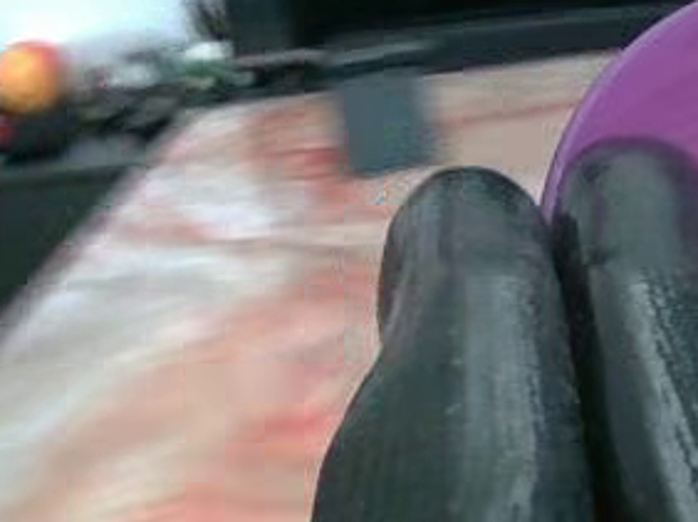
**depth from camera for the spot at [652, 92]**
12.2 centimeters.

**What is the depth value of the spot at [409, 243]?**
9.6 centimeters.

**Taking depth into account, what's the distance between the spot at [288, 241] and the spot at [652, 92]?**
48.0 centimeters.

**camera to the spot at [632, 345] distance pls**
7.0 centimeters.

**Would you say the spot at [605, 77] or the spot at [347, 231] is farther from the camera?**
The spot at [347, 231].

